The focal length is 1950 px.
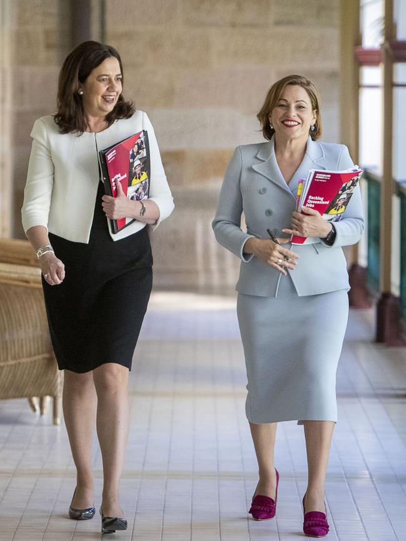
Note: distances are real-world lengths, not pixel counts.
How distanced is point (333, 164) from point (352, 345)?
24.6 feet

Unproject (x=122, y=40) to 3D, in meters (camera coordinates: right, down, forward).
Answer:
(-0.82, -2.35, 20.00)

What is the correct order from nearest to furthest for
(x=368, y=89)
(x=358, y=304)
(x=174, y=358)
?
(x=174, y=358) → (x=358, y=304) → (x=368, y=89)

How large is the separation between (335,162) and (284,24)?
1316 centimetres

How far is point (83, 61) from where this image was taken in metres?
6.98

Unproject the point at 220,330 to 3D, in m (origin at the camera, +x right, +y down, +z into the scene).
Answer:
(0.14, 0.49, 15.89)

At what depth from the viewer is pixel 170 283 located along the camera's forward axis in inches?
810

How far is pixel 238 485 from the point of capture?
328 inches

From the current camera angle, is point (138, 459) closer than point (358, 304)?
Yes

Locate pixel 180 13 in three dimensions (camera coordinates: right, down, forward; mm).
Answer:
(-228, -2644, 20094)

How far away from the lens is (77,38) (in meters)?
19.5

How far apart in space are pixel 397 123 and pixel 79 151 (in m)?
8.10

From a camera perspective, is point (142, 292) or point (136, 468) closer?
point (142, 292)

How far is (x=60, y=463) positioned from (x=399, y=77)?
6643mm

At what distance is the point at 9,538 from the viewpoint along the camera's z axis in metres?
7.16

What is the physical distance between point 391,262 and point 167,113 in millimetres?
5162

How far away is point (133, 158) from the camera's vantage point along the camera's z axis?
6.98 metres

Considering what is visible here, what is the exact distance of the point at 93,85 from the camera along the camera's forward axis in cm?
700

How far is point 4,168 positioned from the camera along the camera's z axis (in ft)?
61.2

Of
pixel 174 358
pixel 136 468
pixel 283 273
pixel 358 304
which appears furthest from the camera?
pixel 358 304

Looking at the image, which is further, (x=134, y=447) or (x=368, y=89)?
(x=368, y=89)

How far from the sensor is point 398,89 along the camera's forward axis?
1487 centimetres

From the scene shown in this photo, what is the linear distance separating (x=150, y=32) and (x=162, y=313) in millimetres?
3839
